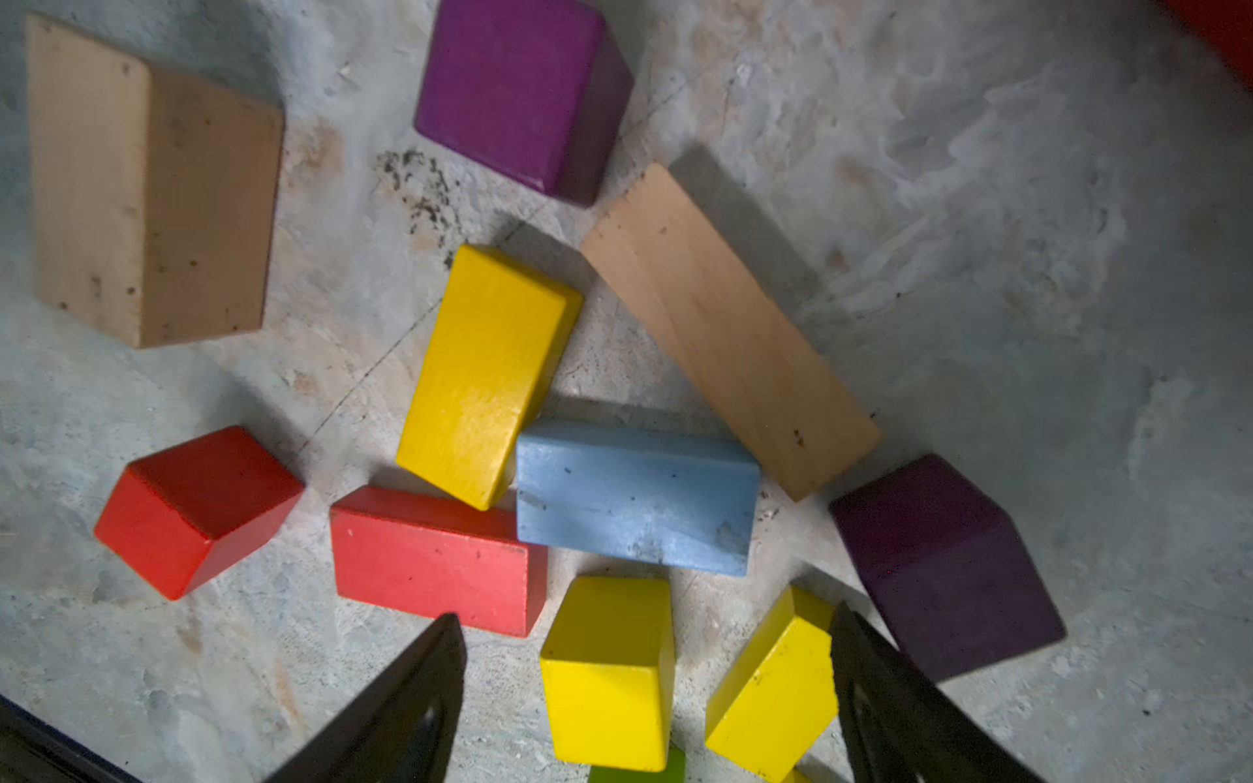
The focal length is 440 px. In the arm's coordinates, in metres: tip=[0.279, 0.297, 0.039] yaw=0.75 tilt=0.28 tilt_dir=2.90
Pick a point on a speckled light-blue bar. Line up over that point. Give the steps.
Speckled light-blue bar: pixel (641, 496)
Spot straight below the gripper: (651, 576)
Offset right in the image ≈ -0.003 m
Offset up in the image ≈ 0.022 m
Image right, in the arm's axes = (cos(yaw), sin(yaw)) = (cos(0.75), sin(0.75)) = (0.732, 0.682)
Image up, in the arm's axes = (-sin(yaw), cos(yaw)) = (-0.682, 0.732)
Move = offset right × image right + offset up × image up = -0.003 × (0.732, 0.682) + 0.022 × (-0.682, 0.732) = (-0.017, 0.014) m
Target = tip + move = (0.279, 0.297) + (-0.017, 0.014) = (0.262, 0.311) m
Length of the move = √((-0.017)² + 0.014²) = 0.022 m
Already lined up (within 0.02 m)? 0.022 ≥ 0.02, so no
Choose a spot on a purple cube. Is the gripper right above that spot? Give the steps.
Purple cube: pixel (942, 561)
Spot straight below the gripper: (651, 576)
Offset right in the image ≈ 0.060 m
Offset up in the image ≈ 0.021 m
Image right, in the arm's axes = (cos(yaw), sin(yaw)) = (cos(0.75), sin(0.75)) = (0.732, 0.682)
Image up, in the arm's axes = (-sin(yaw), cos(yaw)) = (-0.682, 0.732)
Move = offset right × image right + offset up × image up = 0.060 × (0.732, 0.682) + 0.021 × (-0.682, 0.732) = (0.030, 0.056) m
Target = tip + move = (0.279, 0.297) + (0.030, 0.056) = (0.309, 0.353) m
Length of the move = √(0.030² + 0.056²) = 0.064 m
Lined up (within 0.02 m)? 0.064 ≥ 0.02, so no
